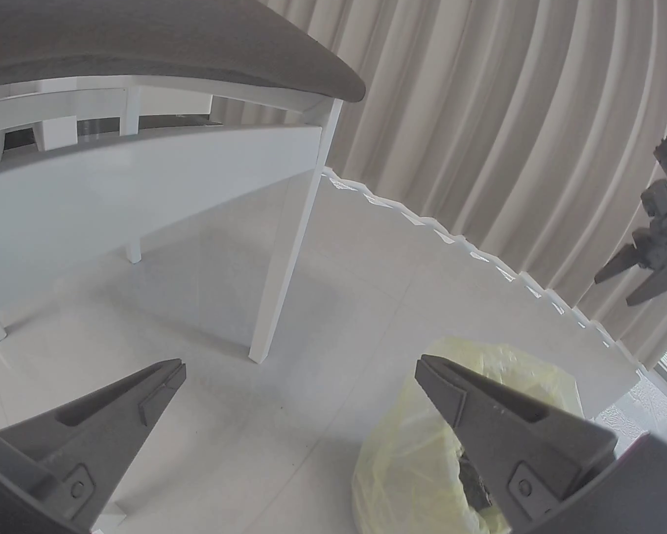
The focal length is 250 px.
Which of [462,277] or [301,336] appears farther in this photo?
[462,277]

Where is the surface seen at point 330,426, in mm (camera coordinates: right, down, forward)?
(3, 266, 394)

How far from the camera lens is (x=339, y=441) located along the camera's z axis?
37.9 centimetres

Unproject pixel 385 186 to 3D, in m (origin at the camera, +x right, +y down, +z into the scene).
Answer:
(0.272, -0.402, 1.247)

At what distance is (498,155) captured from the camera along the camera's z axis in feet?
3.138

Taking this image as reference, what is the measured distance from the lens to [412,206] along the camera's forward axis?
1.257 meters

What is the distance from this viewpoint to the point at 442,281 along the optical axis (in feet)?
2.875

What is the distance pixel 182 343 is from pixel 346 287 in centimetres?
42.2

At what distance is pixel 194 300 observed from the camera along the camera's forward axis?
47.4 cm

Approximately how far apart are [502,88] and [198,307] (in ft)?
4.376

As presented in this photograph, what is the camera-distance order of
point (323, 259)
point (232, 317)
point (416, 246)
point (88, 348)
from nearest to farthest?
1. point (88, 348)
2. point (232, 317)
3. point (323, 259)
4. point (416, 246)

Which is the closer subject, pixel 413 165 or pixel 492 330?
pixel 492 330

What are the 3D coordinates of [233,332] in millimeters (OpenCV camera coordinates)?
(-187, 130, 460)

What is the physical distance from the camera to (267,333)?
372 millimetres

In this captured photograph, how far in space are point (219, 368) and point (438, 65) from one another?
134.7cm

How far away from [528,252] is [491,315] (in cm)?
50.5

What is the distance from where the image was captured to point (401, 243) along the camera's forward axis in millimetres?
996

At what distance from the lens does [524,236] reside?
106.3 centimetres

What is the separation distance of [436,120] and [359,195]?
1.745 feet

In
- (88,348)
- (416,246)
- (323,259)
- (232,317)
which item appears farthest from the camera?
(416,246)

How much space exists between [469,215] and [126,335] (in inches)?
52.32

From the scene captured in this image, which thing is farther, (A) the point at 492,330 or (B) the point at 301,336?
(A) the point at 492,330

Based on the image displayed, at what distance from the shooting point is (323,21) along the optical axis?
37.63 inches
